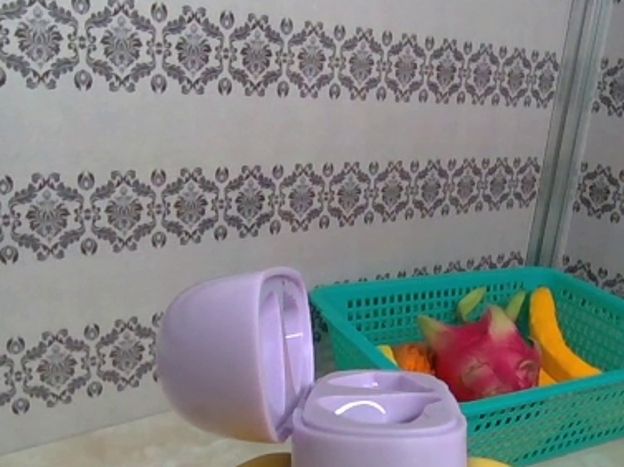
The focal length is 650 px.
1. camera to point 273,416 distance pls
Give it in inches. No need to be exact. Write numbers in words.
three inches
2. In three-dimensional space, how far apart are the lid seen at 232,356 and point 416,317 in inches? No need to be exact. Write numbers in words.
twenty-four inches
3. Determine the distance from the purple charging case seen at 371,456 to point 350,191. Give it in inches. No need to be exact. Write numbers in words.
twenty-five inches
